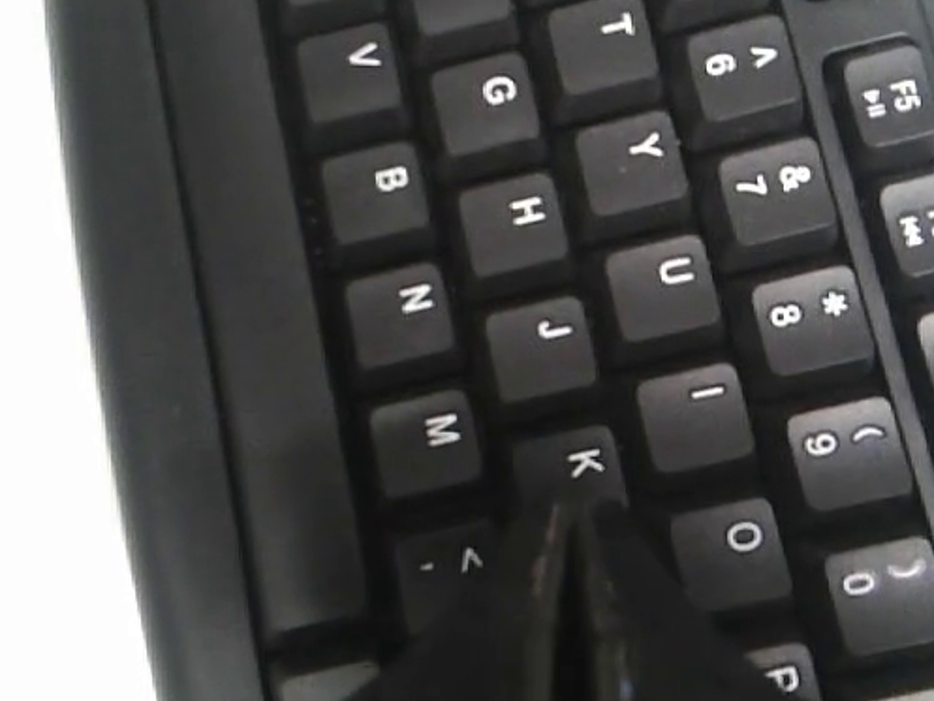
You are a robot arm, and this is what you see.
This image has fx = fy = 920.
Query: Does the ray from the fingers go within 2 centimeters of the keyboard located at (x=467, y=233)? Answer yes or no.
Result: No.
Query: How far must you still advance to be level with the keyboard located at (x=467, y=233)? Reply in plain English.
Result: Roughly 3.2 centimeters.
